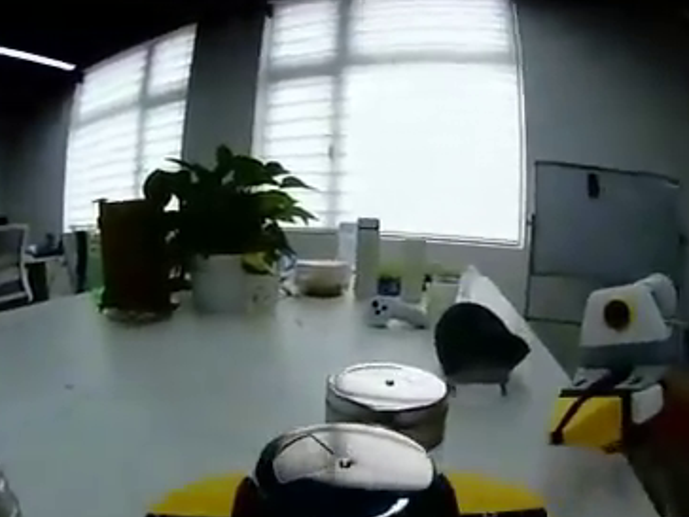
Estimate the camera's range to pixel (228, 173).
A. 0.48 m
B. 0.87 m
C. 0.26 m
B. 0.87 m
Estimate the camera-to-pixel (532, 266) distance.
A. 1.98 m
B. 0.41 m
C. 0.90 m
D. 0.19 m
A. 1.98 m
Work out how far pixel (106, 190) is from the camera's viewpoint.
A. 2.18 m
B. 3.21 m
B. 3.21 m
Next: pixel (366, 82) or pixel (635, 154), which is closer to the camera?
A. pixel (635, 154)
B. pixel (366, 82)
A. pixel (635, 154)
